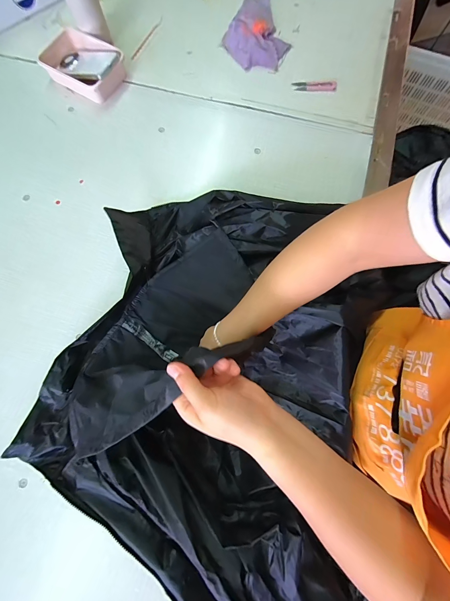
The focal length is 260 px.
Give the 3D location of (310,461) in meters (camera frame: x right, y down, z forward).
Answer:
(0.079, 0.149, 0.241)

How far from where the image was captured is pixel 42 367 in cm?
46.9

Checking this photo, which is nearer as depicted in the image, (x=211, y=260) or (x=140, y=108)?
(x=211, y=260)

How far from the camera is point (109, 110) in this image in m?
0.604

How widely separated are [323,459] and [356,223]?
0.757 feet

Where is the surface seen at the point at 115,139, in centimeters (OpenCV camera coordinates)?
(-24.5, -36.0, 58.7)

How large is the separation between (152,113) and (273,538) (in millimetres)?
814

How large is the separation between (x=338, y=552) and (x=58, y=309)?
53.5cm

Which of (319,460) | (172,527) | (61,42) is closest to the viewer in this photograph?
(319,460)

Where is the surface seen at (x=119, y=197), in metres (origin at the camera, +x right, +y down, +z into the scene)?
(-0.226, -0.221, 0.560)

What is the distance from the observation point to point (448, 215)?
194 millimetres

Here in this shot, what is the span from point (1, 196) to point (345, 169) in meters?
0.734

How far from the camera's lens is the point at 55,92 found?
24.13 inches

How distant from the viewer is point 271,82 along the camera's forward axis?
617mm

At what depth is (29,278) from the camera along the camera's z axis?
1.677 ft

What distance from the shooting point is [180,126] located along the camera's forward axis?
1.908ft

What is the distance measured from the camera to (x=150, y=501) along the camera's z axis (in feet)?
1.213

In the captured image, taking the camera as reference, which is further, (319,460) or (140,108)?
(140,108)

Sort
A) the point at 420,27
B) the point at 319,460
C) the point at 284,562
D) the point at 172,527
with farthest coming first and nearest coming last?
1. the point at 420,27
2. the point at 172,527
3. the point at 284,562
4. the point at 319,460

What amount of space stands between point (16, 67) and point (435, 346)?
3.317ft

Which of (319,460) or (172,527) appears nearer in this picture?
(319,460)

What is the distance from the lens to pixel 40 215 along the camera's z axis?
544 millimetres

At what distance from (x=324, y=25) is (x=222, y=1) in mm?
285
